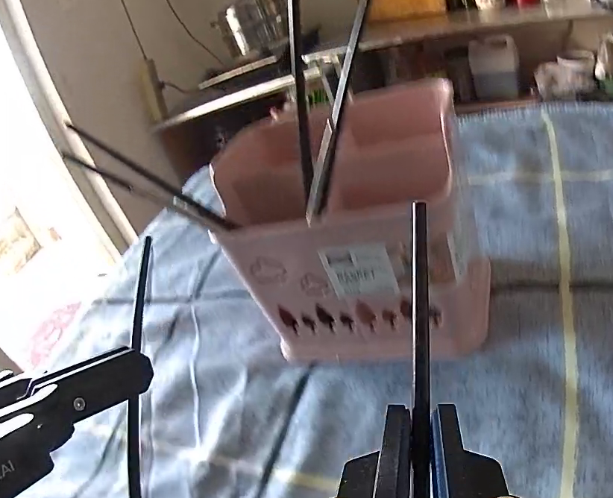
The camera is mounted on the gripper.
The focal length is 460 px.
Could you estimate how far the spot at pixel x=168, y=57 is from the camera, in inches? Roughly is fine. About 64 inches.
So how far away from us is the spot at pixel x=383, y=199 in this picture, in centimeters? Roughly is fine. 27 centimeters, roughly.
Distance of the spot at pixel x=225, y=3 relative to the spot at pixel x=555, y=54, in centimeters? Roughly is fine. That's roughly 128 centimeters.
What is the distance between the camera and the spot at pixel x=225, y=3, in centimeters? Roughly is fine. Estimated at 168 centimeters.
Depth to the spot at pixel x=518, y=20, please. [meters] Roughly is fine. About 0.99 meters.
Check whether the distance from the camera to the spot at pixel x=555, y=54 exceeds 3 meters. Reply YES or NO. NO
